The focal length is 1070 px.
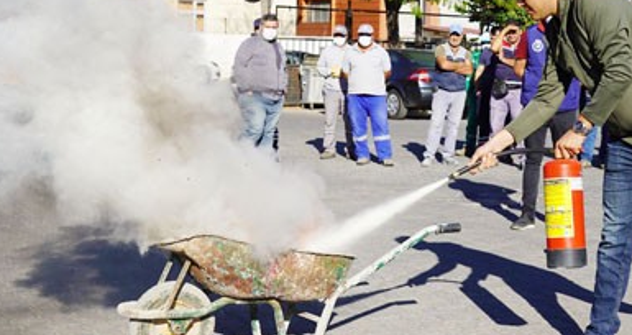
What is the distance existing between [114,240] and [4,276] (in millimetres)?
1262

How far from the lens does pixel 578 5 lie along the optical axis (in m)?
5.48

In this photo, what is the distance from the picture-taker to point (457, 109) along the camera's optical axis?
15741 millimetres

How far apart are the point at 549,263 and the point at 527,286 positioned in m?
2.21

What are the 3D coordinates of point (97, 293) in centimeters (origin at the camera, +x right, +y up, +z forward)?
(-153, -88, 767)

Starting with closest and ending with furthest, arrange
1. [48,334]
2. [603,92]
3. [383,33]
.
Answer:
[603,92] < [48,334] < [383,33]

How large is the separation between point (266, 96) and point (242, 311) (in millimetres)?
6913

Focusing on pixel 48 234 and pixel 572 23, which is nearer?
pixel 572 23

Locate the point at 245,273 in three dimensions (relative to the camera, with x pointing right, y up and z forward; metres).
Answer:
(-0.36, -0.55, 5.59)

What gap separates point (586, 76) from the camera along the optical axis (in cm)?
571

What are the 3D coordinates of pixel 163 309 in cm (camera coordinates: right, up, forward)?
(-80, -75, 573)

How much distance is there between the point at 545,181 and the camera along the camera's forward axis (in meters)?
5.77

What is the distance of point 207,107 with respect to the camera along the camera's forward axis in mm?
5964

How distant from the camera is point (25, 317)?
700cm

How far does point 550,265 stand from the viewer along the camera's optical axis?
5763 mm

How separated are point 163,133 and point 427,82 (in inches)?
742

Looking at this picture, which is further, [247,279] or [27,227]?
[27,227]

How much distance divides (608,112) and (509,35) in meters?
9.35

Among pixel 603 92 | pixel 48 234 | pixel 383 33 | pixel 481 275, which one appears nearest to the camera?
pixel 603 92

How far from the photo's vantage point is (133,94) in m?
5.70

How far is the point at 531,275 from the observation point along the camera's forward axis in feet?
27.3

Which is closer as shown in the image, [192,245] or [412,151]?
[192,245]

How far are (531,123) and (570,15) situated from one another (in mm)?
721
